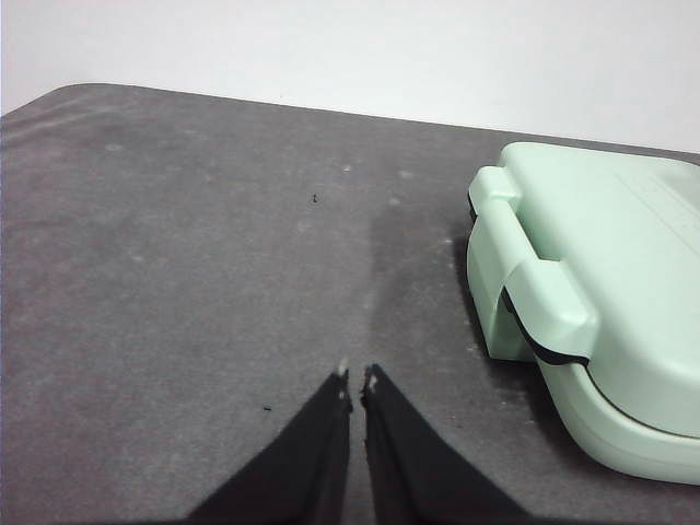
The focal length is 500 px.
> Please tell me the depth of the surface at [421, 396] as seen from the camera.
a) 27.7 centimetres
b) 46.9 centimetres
a
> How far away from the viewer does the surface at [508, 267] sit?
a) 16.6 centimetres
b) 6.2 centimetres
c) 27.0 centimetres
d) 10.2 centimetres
c
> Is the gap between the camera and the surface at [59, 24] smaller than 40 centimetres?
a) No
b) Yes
a
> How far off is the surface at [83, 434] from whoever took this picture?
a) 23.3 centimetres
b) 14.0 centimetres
a
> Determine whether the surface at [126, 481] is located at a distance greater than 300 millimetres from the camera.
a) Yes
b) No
b
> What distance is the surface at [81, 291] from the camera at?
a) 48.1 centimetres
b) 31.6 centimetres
b
